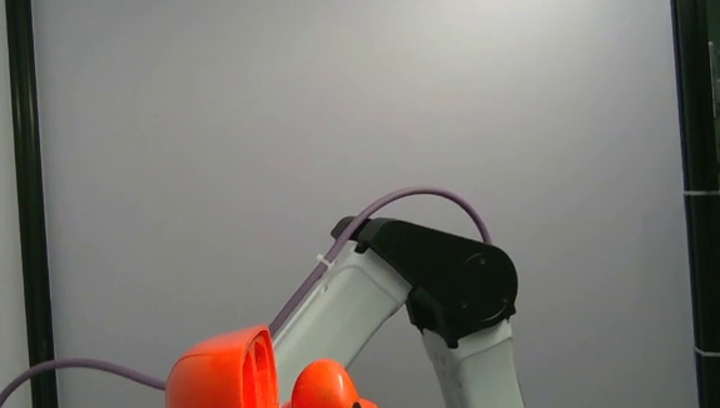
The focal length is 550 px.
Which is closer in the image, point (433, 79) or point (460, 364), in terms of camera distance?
point (460, 364)

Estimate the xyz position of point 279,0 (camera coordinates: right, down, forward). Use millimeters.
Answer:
(-124, -313, 826)

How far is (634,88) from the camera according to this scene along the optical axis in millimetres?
738

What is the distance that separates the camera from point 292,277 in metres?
0.830

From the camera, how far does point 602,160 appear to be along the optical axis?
2.455 ft

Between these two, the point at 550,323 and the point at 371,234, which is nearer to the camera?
the point at 371,234

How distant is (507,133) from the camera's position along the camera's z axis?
770mm

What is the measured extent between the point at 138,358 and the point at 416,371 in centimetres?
45.3

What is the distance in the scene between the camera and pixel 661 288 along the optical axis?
74.0cm

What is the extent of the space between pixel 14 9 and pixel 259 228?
22.50 inches

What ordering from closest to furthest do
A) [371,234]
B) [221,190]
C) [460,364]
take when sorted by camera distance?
[371,234] → [460,364] → [221,190]

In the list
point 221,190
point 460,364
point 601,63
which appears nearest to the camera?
point 460,364

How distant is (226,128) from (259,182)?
0.335 ft

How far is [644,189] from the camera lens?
740 millimetres

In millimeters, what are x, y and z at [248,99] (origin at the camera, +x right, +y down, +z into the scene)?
(-174, -163, 837)

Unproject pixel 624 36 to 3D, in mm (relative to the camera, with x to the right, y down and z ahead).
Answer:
(350, -222, 737)

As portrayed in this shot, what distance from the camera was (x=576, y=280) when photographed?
760 mm

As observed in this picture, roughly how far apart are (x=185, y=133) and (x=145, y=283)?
255mm

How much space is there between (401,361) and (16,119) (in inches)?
29.38

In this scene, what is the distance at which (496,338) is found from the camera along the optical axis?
414 mm

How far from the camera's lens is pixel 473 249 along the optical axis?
39.4 cm

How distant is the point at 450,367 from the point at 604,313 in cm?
42.4

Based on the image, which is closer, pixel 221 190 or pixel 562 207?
pixel 562 207
